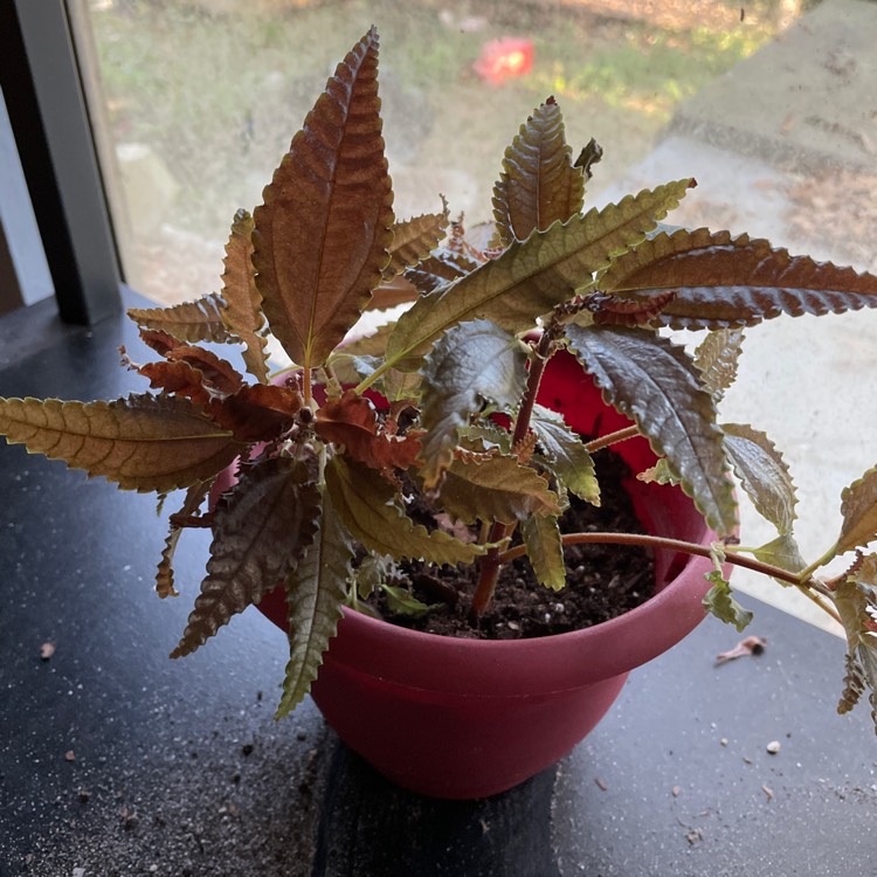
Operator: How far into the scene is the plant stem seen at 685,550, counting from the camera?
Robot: Approx. 43.2 cm
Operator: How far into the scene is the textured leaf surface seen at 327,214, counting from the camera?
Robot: Approx. 38.0 cm
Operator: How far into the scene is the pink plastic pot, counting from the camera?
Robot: Approx. 41.3 cm
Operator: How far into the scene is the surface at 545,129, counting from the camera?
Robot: Approx. 40.7 cm
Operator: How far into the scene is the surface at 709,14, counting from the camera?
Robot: Approx. 51.5 cm
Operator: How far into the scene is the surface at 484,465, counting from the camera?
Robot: Approx. 38.4 cm
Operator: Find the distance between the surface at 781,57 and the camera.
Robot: Approx. 50.8 cm
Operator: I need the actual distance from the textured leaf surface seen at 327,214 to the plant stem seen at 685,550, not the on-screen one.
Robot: Approx. 15.0 cm
